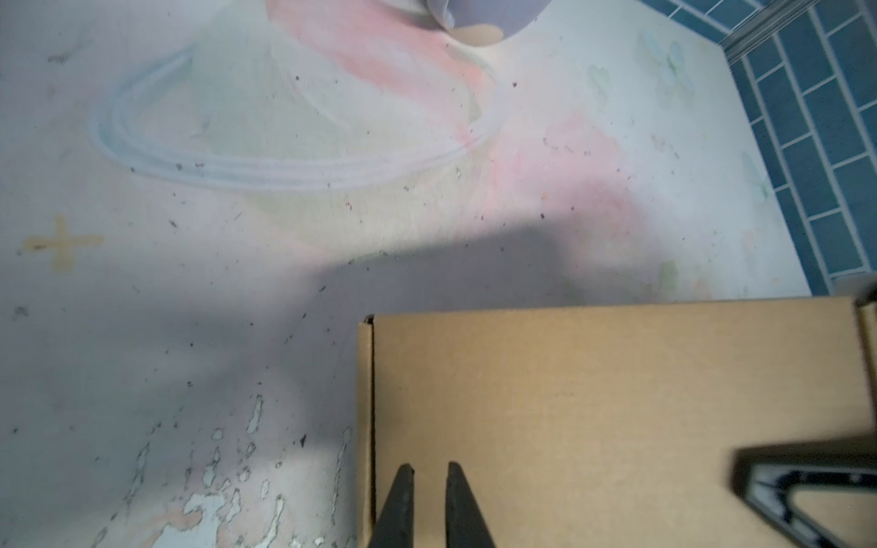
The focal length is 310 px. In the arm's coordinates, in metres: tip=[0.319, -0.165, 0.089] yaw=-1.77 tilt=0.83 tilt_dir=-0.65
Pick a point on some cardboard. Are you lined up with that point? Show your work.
Cardboard: at (595, 412)
Spot straight below the gripper: (386, 456)
Offset right in the image ≈ 0.073 m
Offset up in the image ≈ 0.016 m
Image right, in the arm's axes = (cos(yaw), sin(yaw)) = (cos(-1.77), sin(-1.77)) = (-0.198, -0.980)
Image up, in the arm's axes = (-sin(yaw), cos(yaw)) = (0.980, -0.198)
Move = offset right × image right + offset up × image up = 0.073 × (-0.198, -0.980) + 0.016 × (0.980, -0.198) = (0.001, -0.075) m
New position = tip + move = (0.319, -0.165) + (0.001, -0.075) = (0.320, -0.240) m
Length of the move = √(0.001² + (-0.075)²) = 0.075 m
Lined up (within 0.02 m)? 0.075 ≥ 0.02, so no
